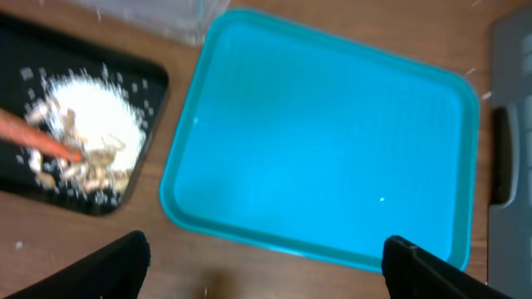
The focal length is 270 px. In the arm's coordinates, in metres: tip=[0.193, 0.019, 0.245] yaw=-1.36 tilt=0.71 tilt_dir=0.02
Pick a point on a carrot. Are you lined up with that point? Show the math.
Carrot: pixel (19, 133)
Where the gripper would land if it went straight down: (233, 223)
Offset right in the picture ≈ -0.236 m
Offset up in the picture ≈ 0.095 m
Picture right, in the arm's axes = (cos(yaw), sin(yaw)) = (cos(-1.36), sin(-1.36)) = (0.209, -0.978)
Picture up, in the arm's axes = (-sin(yaw), cos(yaw)) = (0.978, 0.209)
Move = offset right * picture right + offset up * picture up = -0.236 * (0.209, -0.978) + 0.095 * (0.978, 0.209) = (0.044, 0.251) m
Target = tip + move = (0.193, 0.019) + (0.044, 0.251) = (0.237, 0.270) m
Distance to move = sqrt(0.044^2 + 0.251^2) = 0.255 m
Lined up (within 0.02 m)? 0.255 >= 0.02, so no
